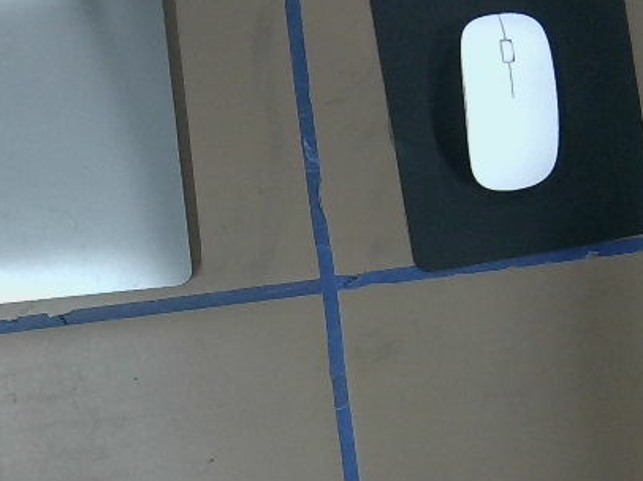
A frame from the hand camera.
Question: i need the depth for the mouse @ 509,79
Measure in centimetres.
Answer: ~46.3 centimetres

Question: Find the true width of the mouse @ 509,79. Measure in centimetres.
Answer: ~5.9 centimetres

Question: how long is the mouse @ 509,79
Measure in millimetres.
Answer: ~113 millimetres

